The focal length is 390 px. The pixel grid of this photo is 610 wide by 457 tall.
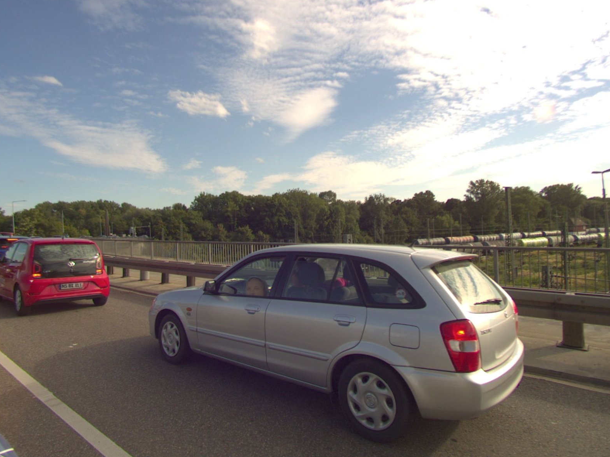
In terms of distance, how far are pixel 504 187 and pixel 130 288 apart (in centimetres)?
5612

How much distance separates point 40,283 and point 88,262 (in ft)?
3.05

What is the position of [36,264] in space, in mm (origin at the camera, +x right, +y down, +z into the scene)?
(-5094, 654, 7021)

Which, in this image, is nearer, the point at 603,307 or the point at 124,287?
the point at 603,307

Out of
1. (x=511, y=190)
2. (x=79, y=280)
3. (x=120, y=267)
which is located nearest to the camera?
(x=79, y=280)

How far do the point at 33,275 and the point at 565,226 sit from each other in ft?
130

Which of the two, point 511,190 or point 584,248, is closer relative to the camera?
point 584,248

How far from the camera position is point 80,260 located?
7.48m

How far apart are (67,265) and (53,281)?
1.38ft

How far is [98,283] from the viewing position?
7.65 m

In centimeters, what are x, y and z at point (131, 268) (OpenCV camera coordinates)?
(-525, 118, 1134)

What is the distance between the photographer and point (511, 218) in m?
56.3

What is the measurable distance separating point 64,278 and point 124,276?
5369mm

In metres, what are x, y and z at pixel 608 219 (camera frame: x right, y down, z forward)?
(18.96, -0.52, 25.56)

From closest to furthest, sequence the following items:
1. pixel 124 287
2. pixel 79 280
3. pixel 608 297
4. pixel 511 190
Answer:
pixel 608 297 < pixel 79 280 < pixel 124 287 < pixel 511 190

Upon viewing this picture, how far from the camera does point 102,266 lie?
7.85m

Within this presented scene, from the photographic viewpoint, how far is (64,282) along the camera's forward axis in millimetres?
7128

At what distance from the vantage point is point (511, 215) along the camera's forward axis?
185ft

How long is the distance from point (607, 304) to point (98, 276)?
817cm

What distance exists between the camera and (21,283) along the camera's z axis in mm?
6767

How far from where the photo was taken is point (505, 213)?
185 ft

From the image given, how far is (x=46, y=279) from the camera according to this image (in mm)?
7024

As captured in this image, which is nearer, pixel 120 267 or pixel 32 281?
pixel 32 281
